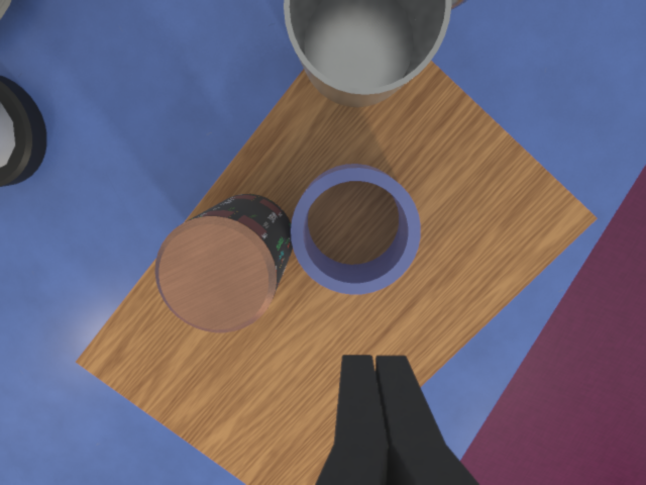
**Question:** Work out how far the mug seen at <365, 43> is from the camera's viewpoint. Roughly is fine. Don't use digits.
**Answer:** thirty-one centimetres

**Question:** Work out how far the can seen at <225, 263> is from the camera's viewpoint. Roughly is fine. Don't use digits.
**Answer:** twenty-five centimetres

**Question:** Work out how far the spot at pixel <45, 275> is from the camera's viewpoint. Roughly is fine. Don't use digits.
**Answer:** thirty-seven centimetres

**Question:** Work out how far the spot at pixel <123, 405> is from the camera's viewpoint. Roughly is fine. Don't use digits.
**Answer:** forty centimetres

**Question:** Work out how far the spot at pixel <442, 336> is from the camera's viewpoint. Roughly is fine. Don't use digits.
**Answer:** thirty-seven centimetres

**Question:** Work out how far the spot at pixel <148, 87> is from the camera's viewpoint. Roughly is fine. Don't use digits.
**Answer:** thirty-three centimetres

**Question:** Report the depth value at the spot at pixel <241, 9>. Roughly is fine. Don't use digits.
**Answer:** thirty-two centimetres

